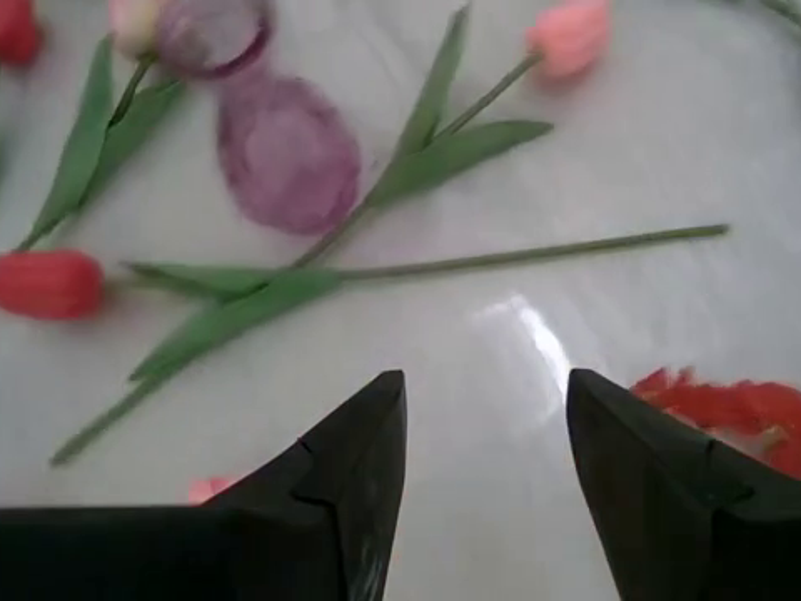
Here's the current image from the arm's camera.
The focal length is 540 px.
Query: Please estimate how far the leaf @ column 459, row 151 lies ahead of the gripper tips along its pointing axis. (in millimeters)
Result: 177mm
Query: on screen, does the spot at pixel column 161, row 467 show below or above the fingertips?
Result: below
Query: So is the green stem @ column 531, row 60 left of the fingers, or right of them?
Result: right
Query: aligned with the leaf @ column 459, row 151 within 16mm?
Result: no
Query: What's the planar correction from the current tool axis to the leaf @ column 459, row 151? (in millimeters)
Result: right 1mm; up 33mm
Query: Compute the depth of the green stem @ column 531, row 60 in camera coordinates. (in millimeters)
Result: 269mm
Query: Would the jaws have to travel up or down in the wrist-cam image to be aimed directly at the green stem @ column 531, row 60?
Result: up
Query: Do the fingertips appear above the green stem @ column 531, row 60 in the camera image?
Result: no
